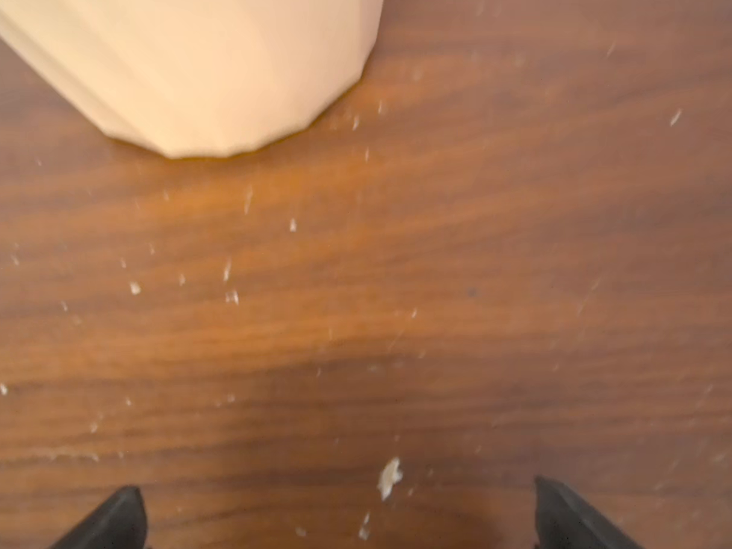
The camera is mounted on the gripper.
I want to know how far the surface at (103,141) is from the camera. Maybe 192 mm.
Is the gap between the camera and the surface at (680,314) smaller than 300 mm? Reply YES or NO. YES.
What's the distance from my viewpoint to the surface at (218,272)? Approximately 165 mm.
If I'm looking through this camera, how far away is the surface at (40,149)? Looks like 189 mm.
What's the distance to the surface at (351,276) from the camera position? About 168 mm.
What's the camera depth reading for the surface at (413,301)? It's roughly 165 mm from the lens.
